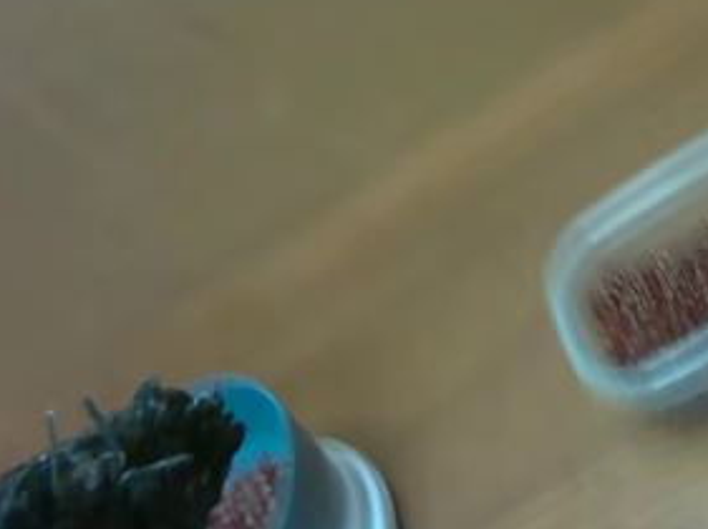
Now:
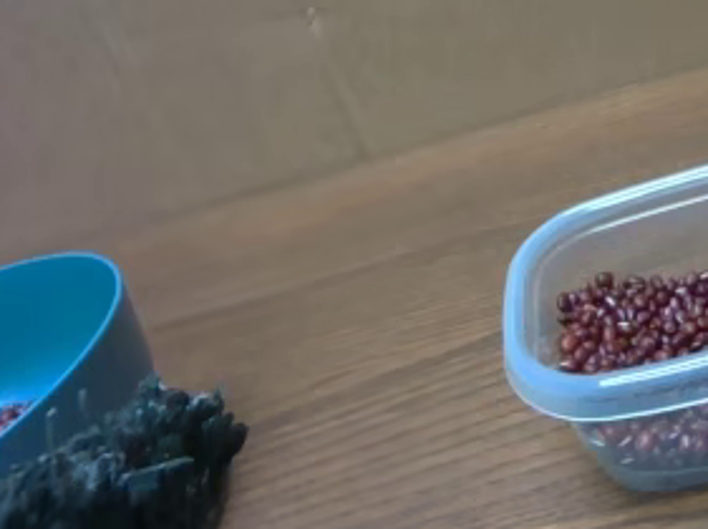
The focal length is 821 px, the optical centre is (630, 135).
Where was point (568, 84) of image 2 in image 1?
[505, 66]
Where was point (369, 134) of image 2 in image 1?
[349, 158]
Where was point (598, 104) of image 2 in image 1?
[536, 77]
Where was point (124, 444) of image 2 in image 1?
on the gripper
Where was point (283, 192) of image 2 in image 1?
[294, 228]
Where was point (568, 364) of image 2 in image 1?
[615, 357]
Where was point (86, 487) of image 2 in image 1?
on the gripper
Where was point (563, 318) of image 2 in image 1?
[597, 319]
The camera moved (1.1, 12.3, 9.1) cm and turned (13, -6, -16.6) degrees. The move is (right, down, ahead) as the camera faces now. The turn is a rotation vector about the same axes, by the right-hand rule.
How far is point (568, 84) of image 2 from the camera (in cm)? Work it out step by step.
In image 1: (505, 66)
Lens distortion: small
With the camera's turn undone = (505, 66) rotated by (-13, 6, 16.6) degrees = (589, 230)
Disparity in y = 230 - 84 = 146 px
Pixels from centre = 230 - 135 = 95 px
Depth = (focal length * move down - pixels from centre * move ahead) / disparity = (821 * 12.3 - 95 * 9.1) / 146 = (10098.3 - 864.5) / 146 = 9233.8 / 146 = 63.2 cm
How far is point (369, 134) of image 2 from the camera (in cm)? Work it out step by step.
In image 1: (349, 158)
Lens distortion: small
With the camera's turn undone = (349, 158) rotated by (-13, 6, 16.6) degrees = (415, 273)
Disparity in y = 273 - 134 = 139 px
Pixels from centre = 273 - 135 = 138 px
Depth = (focal length * move down - pixels from centre * move ahead) / disparity = (821 * 12.3 - 138 * 9.1) / 139 = (10098.3 - 1255.8) / 139 = 8842.5 / 139 = 63.6 cm
